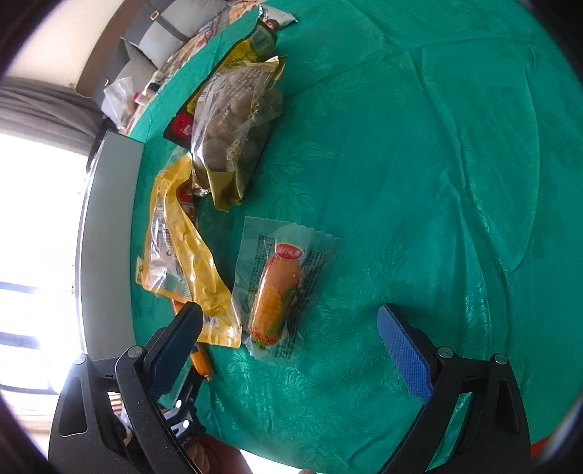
Q1. distance from camera to point (388, 346)? In millimetres, please. A rough figure will do.
A1. 89mm.

Q2. Okay, point (192, 97) versus point (452, 156): which one's closer to the camera?
A2. Point (452, 156).

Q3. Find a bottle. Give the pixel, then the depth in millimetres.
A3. No bottle in view.

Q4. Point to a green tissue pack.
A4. Green tissue pack not found.

Q5. the depth at the yellow pack @ (186, 248)? In millimetres, please. A rough figure will do.
A5. 151mm.

